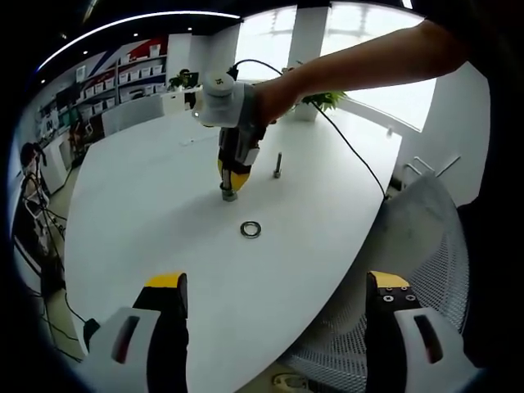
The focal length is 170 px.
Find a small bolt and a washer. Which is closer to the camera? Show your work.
Small bolt: at (278, 165), depth ≈ 39.0 cm
Washer: at (250, 229), depth ≈ 27.5 cm
Compare the depths: 27.5 < 39.0
Closer: washer
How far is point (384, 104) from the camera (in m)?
1.747
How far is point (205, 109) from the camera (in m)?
0.179
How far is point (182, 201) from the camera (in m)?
0.303
